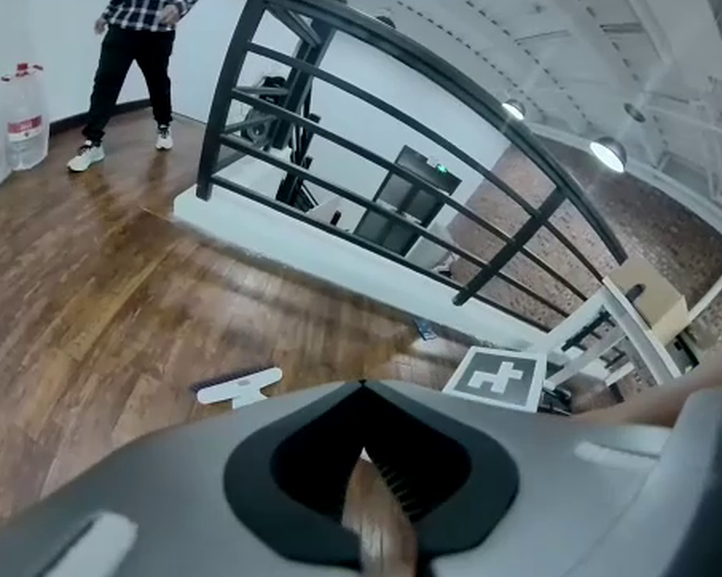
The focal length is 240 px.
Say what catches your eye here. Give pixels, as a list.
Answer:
- person (149, 15)

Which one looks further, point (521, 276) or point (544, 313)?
point (521, 276)

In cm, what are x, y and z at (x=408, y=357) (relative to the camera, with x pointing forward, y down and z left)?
(104.5, 30.9, -21.1)

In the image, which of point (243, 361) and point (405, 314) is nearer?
point (243, 361)

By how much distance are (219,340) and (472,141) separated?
6.125 metres

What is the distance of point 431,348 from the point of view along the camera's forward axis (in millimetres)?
1163

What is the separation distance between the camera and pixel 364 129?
176.62 inches

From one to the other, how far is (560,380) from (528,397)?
1.463m

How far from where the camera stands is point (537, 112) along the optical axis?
4107 millimetres

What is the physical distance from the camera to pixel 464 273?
538.2 cm

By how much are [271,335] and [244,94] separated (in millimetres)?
863

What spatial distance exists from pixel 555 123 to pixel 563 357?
5363 millimetres

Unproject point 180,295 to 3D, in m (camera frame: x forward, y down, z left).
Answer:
(0.704, 0.035, 0.609)

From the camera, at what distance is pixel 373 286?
1.182 m

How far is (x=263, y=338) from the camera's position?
775 mm

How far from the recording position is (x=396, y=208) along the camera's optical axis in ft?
21.751

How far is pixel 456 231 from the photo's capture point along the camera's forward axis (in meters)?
6.446

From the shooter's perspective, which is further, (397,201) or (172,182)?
(397,201)
